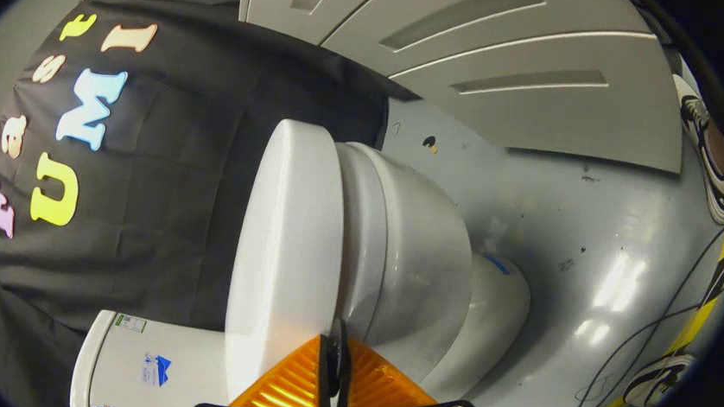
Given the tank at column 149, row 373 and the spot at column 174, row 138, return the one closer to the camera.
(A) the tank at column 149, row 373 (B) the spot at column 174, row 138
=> A
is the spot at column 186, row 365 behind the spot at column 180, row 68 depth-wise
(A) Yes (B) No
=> B
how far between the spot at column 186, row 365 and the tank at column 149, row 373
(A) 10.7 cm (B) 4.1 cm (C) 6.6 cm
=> C
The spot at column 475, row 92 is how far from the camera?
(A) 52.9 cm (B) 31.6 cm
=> B
